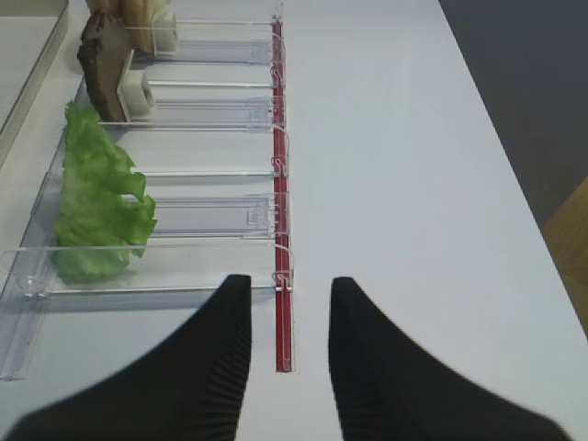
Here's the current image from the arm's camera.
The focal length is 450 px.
Which is farther from the spot the photo was taken from, the surface at (162, 253) or the surface at (390, 324)?
Answer:
the surface at (162, 253)
How far from the camera would you say the surface at (313, 170) is?
Answer:
0.381 m
Depth reading at the surface at (506, 240)?
Answer:
0.345 m
